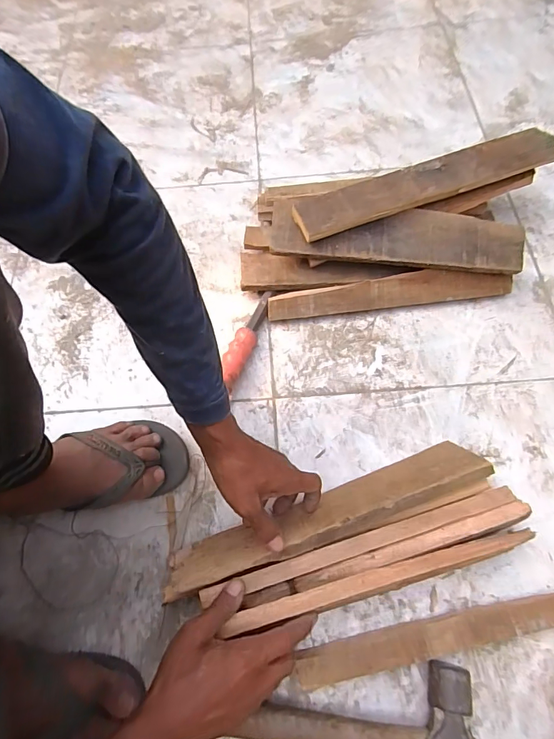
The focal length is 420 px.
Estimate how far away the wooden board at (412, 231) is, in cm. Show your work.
Edge pixels: (272, 224), (524, 249)
True size ~ 34.4 cm
Size in pixels = sqrt((524 - 272)**2 + (249 - 224)**2) = 253 px
Distance from the camera = focal length * true size / size in pixels = 420 * 34.4 / 253 = 57.1 cm
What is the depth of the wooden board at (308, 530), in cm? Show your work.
Edge pixels: (165, 588), (486, 460)
True size ~ 37.8 cm
Size in pixels = sqrt((486 - 165)**2 + (588 - 460)**2) = 346 px
Distance from the camera = focal length * true size / size in pixels = 420 * 37.8 / 346 = 45.9 cm
